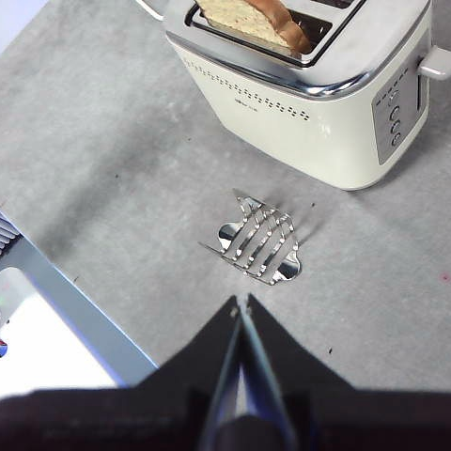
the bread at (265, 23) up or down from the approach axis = up
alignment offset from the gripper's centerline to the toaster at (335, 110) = right: 75 mm / up: 34 mm
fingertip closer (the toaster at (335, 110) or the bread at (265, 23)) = the toaster
